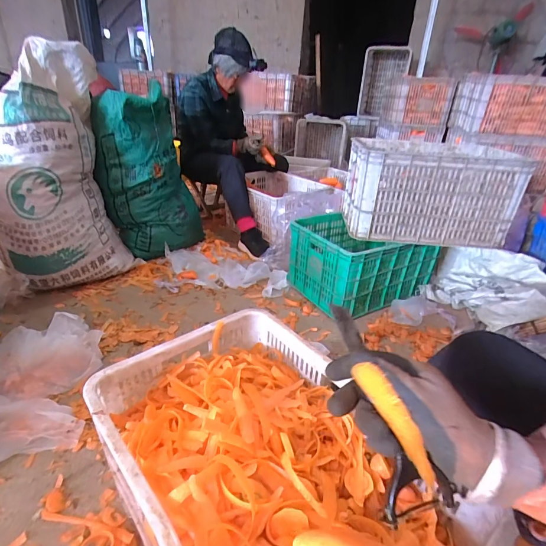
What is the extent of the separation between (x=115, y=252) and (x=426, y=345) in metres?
1.18

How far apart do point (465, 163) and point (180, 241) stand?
1108mm

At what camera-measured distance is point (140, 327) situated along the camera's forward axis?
1.08 metres

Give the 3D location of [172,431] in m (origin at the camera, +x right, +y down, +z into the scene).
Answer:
(-0.153, 0.241, 0.517)

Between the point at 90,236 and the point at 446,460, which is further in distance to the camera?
the point at 90,236

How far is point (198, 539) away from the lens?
1.244ft

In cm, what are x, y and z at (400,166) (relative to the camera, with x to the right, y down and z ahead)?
(37.1, -31.1, 99.3)

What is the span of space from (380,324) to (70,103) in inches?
50.17

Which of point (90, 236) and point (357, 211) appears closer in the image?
point (357, 211)

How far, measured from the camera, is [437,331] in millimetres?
1123

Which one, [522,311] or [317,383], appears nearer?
[317,383]

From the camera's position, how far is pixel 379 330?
1.11 meters

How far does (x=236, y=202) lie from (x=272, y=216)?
231mm

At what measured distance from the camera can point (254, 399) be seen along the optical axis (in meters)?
0.55

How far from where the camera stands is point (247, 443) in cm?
46.2

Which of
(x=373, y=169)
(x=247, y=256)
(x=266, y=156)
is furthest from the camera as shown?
(x=266, y=156)

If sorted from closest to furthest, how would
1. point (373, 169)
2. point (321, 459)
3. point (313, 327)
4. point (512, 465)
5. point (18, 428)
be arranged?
point (512, 465) → point (321, 459) → point (18, 428) → point (373, 169) → point (313, 327)

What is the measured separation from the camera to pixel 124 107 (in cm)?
120.6

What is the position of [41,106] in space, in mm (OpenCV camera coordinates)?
(-725, -520, 1065)

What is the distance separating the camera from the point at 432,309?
1.21 m

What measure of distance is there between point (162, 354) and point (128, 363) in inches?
2.31

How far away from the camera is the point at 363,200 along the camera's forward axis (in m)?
1.08

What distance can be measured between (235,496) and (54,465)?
0.49 meters
